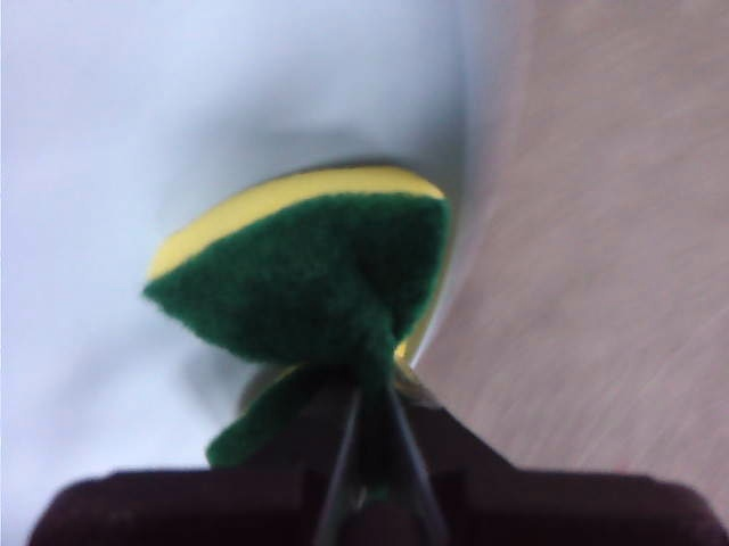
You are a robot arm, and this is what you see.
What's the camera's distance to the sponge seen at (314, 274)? 6.3 in.
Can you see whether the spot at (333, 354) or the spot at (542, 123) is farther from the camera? The spot at (542, 123).
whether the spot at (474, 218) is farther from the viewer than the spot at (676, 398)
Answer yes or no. No.
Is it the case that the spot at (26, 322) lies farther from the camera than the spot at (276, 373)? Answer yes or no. No.
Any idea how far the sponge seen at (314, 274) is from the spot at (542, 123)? 6.9 in.
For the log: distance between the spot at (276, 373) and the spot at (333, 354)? 3.4 in.
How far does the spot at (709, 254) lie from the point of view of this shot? 12.4 in.
